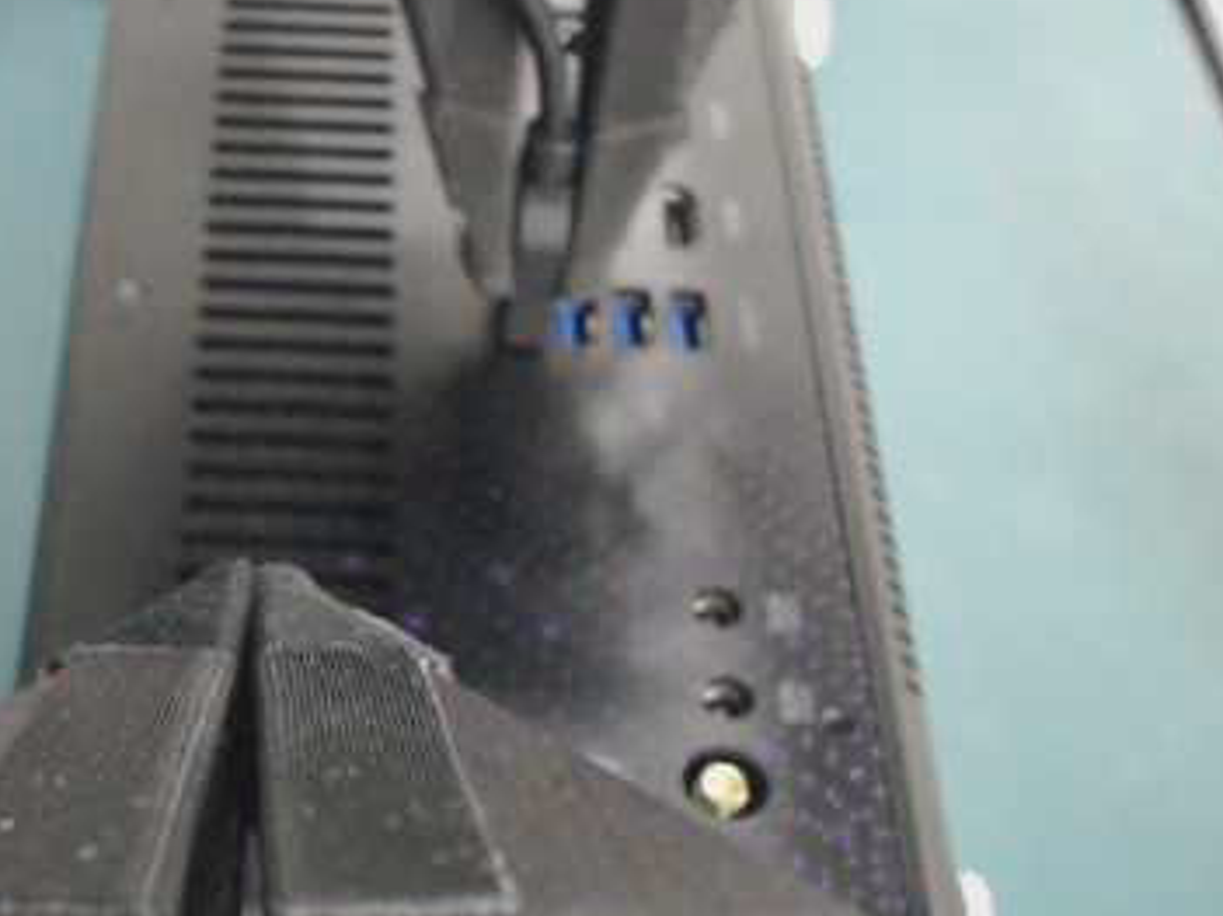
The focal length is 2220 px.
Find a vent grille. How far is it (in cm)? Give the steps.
Position in the image: (290, 416)
Endpoints: (202, 269), (390, 270)
Apparent size = √((390 - 202)² + (270 - 269)²) = 188 px
True size ≈ 2.9 cm
Distance from the camera = focal length × true size / apparent size = 2220 × 2.9 / 188 = 34.2 cm
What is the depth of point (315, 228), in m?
0.35
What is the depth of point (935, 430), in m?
0.60
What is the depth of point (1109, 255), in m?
0.65
